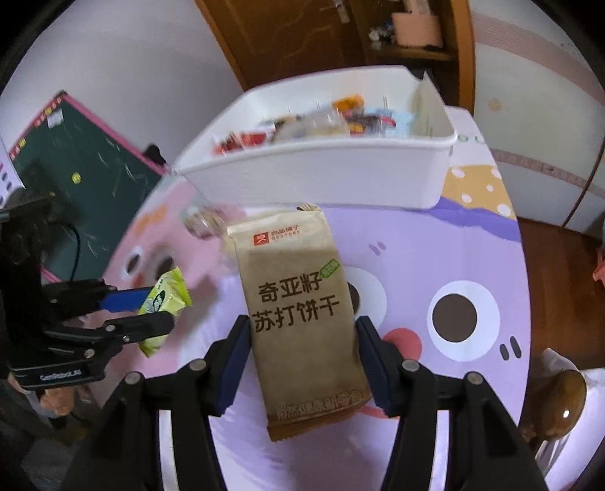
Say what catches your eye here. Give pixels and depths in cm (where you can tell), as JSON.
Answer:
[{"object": "brown cracker pack", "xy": [302, 317], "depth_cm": 11.0}, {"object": "white bin", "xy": [321, 181], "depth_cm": 20.9}, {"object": "green snack pack", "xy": [166, 306], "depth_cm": 14.8}, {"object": "green chalkboard", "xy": [83, 181]}, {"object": "desk", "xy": [442, 450]}]

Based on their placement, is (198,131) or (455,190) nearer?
(455,190)

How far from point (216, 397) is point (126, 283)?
1.185ft

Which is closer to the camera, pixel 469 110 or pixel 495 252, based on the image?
pixel 495 252

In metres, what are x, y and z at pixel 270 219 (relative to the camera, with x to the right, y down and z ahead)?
(-0.019, -0.024, 0.134)

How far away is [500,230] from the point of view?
0.164 metres

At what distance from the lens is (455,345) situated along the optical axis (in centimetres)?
13.7

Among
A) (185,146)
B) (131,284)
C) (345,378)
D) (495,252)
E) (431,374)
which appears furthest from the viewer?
(185,146)

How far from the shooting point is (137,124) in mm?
694

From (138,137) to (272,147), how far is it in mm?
992

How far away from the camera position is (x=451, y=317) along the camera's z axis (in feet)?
0.488

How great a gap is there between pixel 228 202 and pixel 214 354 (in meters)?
0.238

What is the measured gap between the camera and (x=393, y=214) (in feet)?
0.697

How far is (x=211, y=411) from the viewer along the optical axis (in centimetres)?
6.1

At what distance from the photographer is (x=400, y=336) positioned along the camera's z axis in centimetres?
15.7

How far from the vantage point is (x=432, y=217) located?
7.75 inches

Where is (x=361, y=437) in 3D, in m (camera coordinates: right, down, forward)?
(0.042, 0.127, 0.126)

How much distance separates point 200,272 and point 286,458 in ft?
0.715
